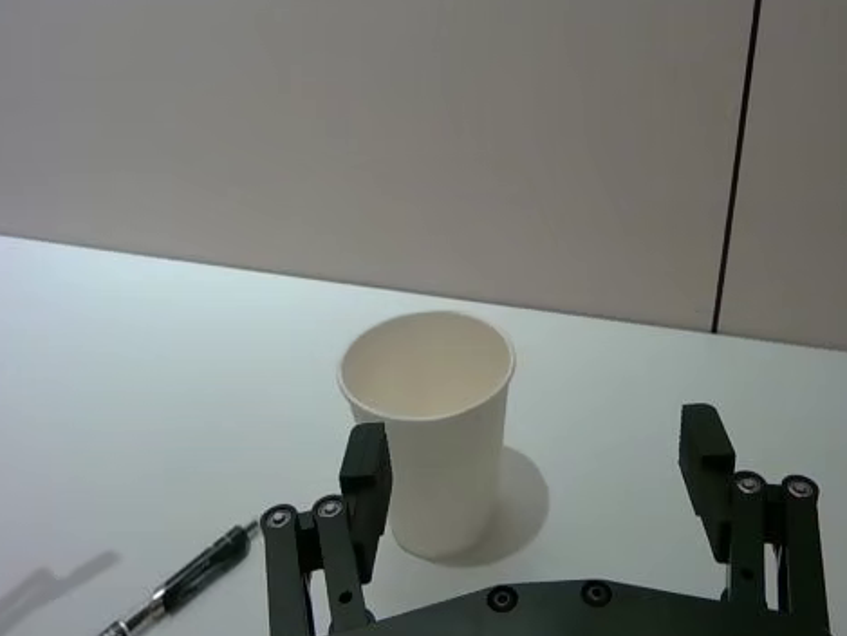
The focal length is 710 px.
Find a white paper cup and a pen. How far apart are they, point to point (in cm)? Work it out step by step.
White paper cup: pixel (427, 374), depth ~ 40.2 cm
Pen: pixel (226, 551), depth ~ 39.0 cm
Difference in the image plane ~ 14.6 cm
Depth difference = 40.2 - 39.0 = 1.2 cm
Total distance = sqrt(difference in the image plane**2 + depth difference**2) = sqrt(14.6**2 + 1.2**2) = 14.6 cm
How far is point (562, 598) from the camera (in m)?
0.106
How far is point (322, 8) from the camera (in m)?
0.526
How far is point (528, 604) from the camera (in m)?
0.105
